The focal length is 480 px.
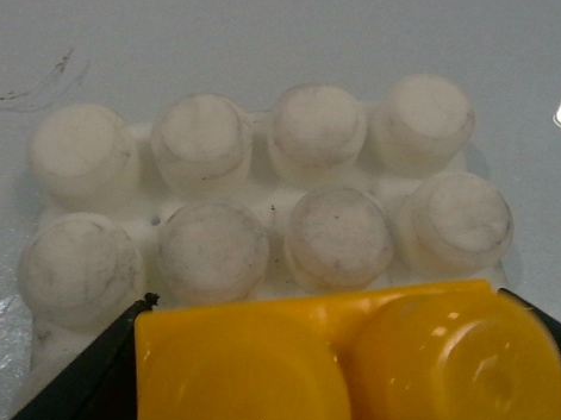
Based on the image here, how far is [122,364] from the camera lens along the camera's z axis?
77 mm

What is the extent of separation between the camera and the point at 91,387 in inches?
2.82

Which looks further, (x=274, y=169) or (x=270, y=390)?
(x=274, y=169)

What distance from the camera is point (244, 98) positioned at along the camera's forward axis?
156 mm

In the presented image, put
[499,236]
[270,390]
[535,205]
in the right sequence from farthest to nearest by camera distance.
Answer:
1. [535,205]
2. [499,236]
3. [270,390]

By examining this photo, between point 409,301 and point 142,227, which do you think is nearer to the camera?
point 409,301

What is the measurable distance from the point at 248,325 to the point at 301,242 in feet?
0.147

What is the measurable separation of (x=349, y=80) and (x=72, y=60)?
95 millimetres

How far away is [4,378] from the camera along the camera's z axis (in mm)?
118

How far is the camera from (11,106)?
0.147m

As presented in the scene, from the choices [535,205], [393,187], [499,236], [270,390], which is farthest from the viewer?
[535,205]

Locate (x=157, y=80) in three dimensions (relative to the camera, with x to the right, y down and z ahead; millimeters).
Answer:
(-41, -43, 156)

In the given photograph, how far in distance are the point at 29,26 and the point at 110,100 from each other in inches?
1.72

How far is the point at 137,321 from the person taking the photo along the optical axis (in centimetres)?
7.1

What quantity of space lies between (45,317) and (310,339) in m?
0.068

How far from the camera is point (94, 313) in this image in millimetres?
103

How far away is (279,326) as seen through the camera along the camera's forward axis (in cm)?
6.6

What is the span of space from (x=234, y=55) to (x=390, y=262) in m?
0.092

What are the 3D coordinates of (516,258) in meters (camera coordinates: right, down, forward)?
(0.073, 0.015, 0.148)

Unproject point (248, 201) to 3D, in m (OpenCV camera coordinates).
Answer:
(-0.009, -0.002, 0.131)

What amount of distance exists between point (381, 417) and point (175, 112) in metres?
0.087

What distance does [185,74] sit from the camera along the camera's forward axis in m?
0.158

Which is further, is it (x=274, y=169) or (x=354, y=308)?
(x=274, y=169)
